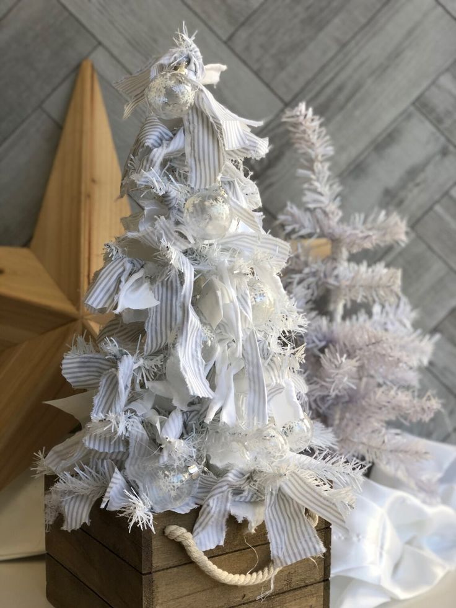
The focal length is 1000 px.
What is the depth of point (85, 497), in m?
0.856
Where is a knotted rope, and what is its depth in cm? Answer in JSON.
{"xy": [215, 569], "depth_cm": 84.4}
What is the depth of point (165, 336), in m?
0.846
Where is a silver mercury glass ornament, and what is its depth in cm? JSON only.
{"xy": [171, 93], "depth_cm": 84.7}
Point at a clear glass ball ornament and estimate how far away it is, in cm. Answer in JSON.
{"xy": [169, 486], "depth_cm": 82.5}
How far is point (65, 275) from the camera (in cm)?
112.3
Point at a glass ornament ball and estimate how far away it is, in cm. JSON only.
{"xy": [208, 214], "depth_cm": 83.7}
